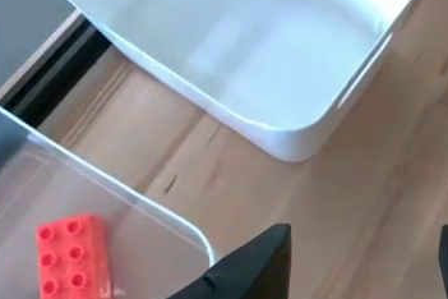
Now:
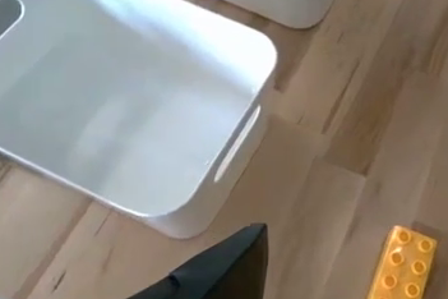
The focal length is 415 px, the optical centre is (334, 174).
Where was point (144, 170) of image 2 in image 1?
[257, 89]
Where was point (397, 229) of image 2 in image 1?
out of view
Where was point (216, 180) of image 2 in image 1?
[338, 107]
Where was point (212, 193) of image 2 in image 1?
[332, 119]
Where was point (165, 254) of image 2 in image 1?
[270, 175]
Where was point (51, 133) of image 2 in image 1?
[172, 40]
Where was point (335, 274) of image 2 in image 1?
[437, 221]
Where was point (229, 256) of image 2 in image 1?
on the gripper
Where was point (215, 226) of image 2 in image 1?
[321, 155]
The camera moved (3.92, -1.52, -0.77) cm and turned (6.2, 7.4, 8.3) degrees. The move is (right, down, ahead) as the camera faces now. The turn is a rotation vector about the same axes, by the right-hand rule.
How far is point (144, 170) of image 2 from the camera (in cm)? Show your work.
In image 1: (257, 89)
Lens distortion: small
With the camera's turn undone = (257, 89) rotated by (-6.2, -7.4, -8.3) degrees = (193, 149)
Disparity in x = 193 - 144 = 49 px
Pixels from centre = 193 - 334 = -141 px
Depth = (focal length * move right - pixels from centre * move ahead) / disparity = (415 * 3.92 - (-141) * (-0.77)) / 49 = (1626.8 - 108.57) / 49 = 1518.23 / 49 = 31.0 cm
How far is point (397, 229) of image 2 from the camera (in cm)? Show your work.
In image 1: out of view, so can't triangulate
Depth by eye: about 28.7 cm
